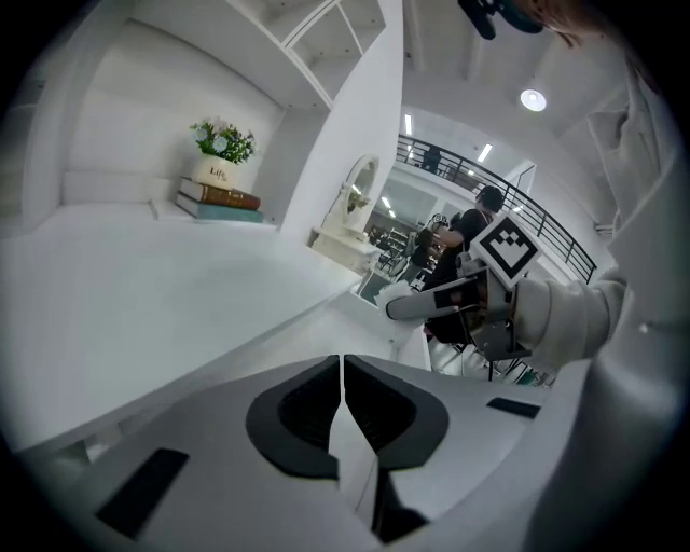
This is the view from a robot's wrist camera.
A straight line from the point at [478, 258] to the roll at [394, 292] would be 10.8 cm long.
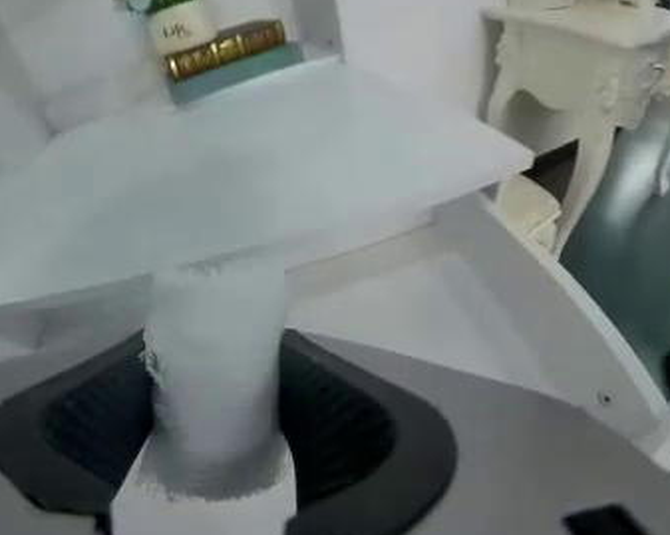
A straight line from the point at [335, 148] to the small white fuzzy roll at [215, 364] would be 26.1 cm long.
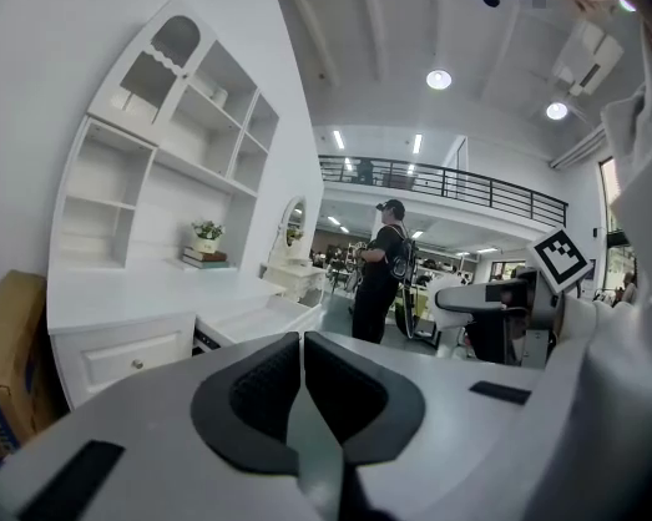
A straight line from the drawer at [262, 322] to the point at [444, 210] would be 470.8 cm long.
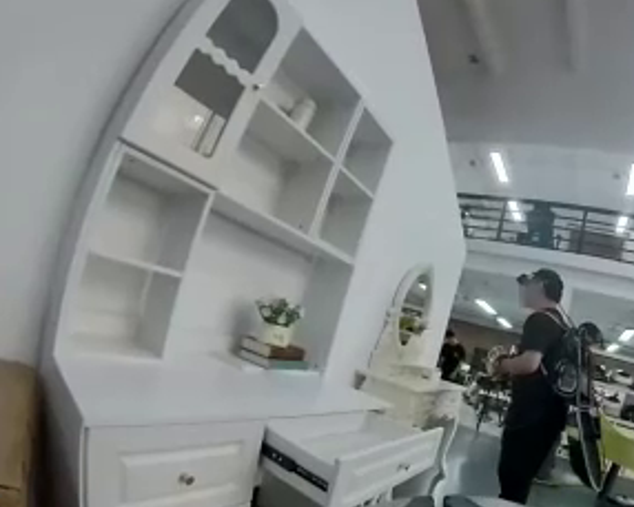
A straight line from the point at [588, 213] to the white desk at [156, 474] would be 554.8 cm long.
